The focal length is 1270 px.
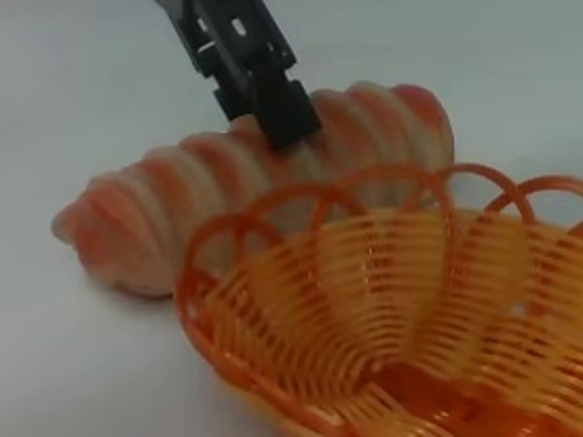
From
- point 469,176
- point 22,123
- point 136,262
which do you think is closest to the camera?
point 136,262

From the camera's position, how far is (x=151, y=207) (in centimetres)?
41.3

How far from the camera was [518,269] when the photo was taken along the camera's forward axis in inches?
13.81

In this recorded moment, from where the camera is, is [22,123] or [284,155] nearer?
[284,155]

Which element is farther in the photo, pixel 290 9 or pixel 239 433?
pixel 290 9

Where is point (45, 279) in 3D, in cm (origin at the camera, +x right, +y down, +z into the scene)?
(-8.3, 2.0, 44.9)

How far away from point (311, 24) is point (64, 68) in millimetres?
130

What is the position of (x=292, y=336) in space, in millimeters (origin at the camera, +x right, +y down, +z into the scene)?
(0, 32, 348)

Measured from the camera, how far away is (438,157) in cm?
46.0

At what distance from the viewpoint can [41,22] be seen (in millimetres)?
720

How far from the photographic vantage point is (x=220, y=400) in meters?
0.374

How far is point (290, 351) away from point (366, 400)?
24 millimetres

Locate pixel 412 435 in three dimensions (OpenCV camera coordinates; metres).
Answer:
(0.032, 0.056, 0.334)

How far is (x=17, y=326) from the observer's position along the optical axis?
424 millimetres

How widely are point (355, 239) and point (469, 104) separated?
21.3cm

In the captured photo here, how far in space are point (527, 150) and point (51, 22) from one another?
1.051 ft

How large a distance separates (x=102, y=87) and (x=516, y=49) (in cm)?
20.0

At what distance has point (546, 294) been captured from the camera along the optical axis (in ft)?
1.135

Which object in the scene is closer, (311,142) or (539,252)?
(539,252)

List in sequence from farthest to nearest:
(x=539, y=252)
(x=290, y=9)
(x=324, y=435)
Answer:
(x=290, y=9) → (x=539, y=252) → (x=324, y=435)

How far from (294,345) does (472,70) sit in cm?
28.0

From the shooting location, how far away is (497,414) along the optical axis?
0.336 m

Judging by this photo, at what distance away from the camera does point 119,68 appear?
0.639m
